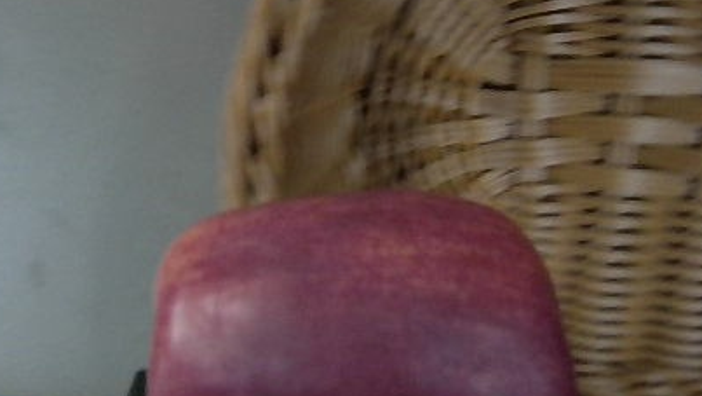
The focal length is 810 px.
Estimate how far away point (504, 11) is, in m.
0.259
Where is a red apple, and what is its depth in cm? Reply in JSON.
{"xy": [361, 370], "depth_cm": 13.7}
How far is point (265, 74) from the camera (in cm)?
20.8
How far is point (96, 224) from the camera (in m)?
0.292
